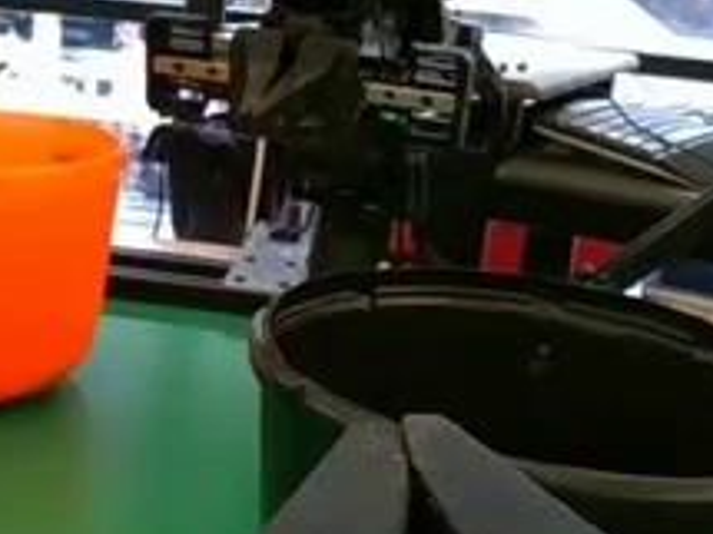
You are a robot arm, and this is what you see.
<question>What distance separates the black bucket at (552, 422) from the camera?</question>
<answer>42.1 centimetres.</answer>
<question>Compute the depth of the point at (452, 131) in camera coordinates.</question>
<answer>57.0 centimetres.</answer>
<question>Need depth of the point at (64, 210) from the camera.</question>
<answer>51.4 centimetres.</answer>
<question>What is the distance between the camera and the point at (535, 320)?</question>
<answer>42.0 centimetres.</answer>
